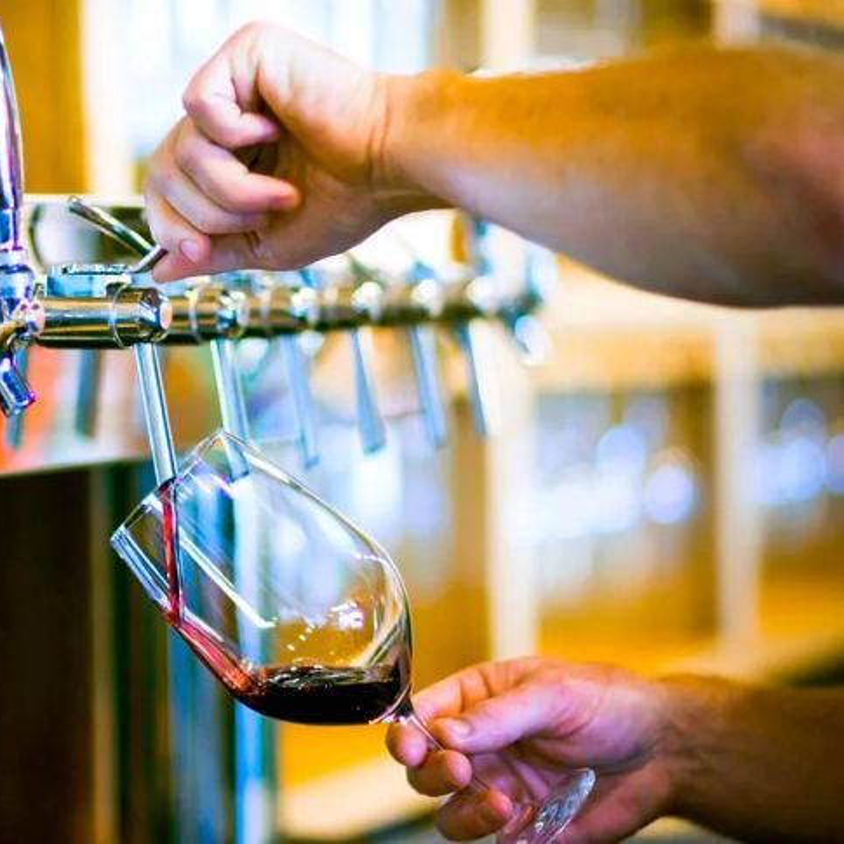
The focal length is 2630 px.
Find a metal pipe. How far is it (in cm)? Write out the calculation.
Pixel: (155, 411)
Edge pixels: (143, 343), (166, 481)
Apparent size = √((166 - 143)² + (481 - 343)²) = 140 px
Physical size ≈ 6.2 cm
Distance = focal length · physical size / apparent size = 2630 · 6.2 / 140 = 116.5 cm
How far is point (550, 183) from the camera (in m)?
1.17
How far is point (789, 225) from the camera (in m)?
1.10
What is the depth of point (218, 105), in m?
1.25
